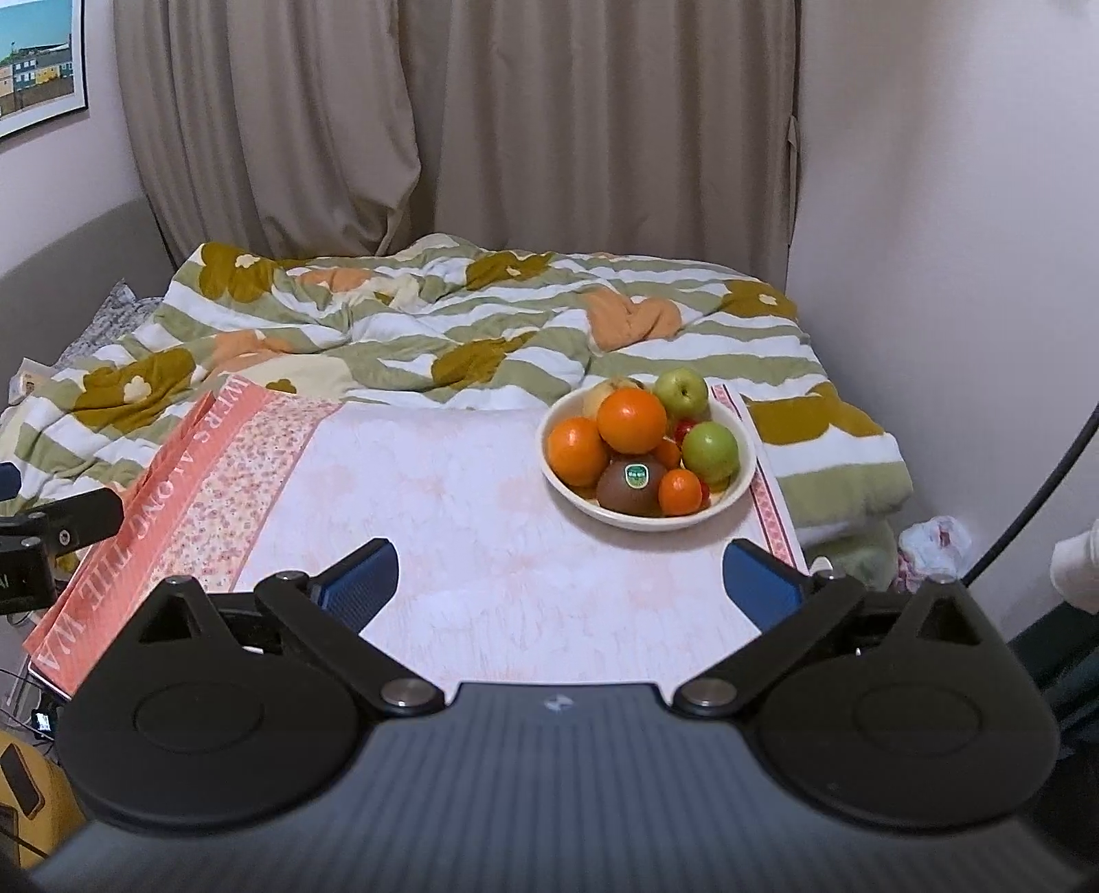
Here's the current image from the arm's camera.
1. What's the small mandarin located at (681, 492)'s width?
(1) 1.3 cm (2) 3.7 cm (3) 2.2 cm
2
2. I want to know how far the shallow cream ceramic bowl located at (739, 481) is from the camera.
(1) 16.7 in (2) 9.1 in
1
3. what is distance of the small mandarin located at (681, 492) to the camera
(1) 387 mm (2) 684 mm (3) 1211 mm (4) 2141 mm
1
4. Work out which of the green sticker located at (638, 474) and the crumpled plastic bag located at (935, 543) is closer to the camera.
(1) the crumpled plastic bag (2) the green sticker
2
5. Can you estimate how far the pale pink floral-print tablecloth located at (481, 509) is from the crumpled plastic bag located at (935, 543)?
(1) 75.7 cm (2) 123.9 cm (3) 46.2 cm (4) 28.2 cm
1
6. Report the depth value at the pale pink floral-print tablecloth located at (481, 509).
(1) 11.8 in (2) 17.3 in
2
